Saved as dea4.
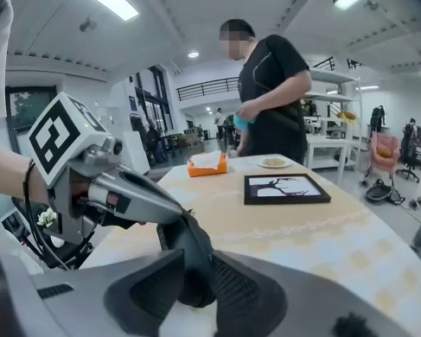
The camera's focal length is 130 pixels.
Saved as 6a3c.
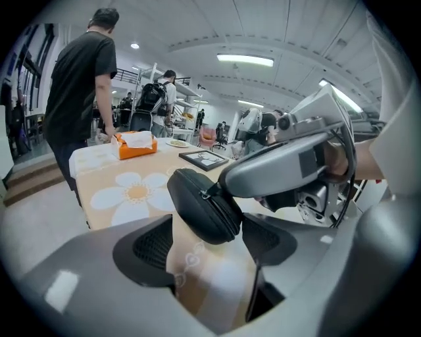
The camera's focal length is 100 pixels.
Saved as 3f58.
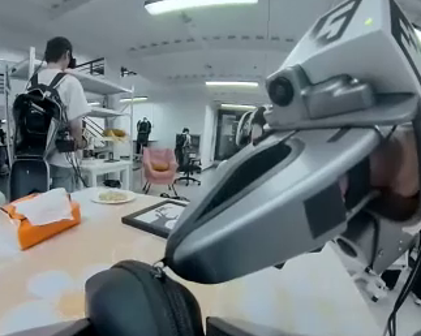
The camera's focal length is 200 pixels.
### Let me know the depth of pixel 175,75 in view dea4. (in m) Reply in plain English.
Relative to the camera, pixel 175,75 in view dea4 sits at a depth of 4.42m.

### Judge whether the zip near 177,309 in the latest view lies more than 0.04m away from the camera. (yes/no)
yes

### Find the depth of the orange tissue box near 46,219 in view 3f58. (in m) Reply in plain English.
The distance between the camera and the orange tissue box near 46,219 in view 3f58 comes out to 0.26m.

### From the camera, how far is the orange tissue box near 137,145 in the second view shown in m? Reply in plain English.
The depth of the orange tissue box near 137,145 in the second view shown is 0.29m.

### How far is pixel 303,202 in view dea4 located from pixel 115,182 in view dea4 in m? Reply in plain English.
The distance separating pixel 303,202 in view dea4 and pixel 115,182 in view dea4 is roughly 0.34m.

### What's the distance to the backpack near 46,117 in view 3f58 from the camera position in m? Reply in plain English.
Along the camera's viewing axis, the backpack near 46,117 in view 3f58 is 0.97m out.

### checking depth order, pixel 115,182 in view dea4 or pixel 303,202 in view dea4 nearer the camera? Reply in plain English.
When pixel 115,182 in view dea4 and pixel 303,202 in view dea4 are compared by distance to the camera, the closer is pixel 115,182 in view dea4.

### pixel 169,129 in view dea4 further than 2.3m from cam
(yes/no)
yes

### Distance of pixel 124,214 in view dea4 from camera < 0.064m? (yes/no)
no

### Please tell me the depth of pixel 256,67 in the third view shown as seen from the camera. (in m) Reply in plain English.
Pixel 256,67 in the third view shown has a depth from the camera of 4.59m.

